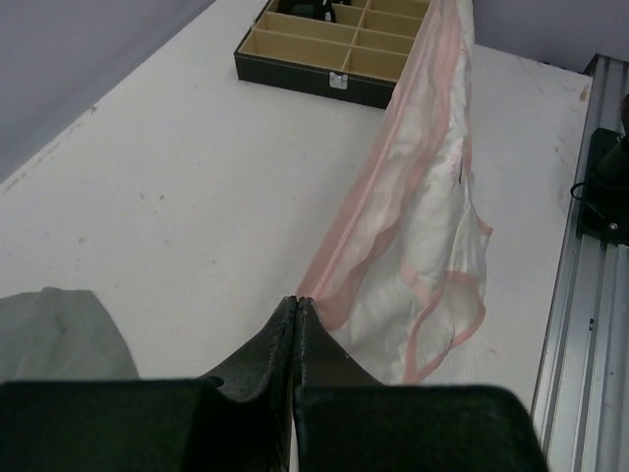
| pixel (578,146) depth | 22.3 inches. |
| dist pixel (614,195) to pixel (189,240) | 21.2 inches. |
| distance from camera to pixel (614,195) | 19.0 inches. |
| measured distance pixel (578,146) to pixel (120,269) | 25.8 inches. |
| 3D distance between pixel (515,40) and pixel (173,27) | 24.7 inches. |
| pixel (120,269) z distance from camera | 17.6 inches. |
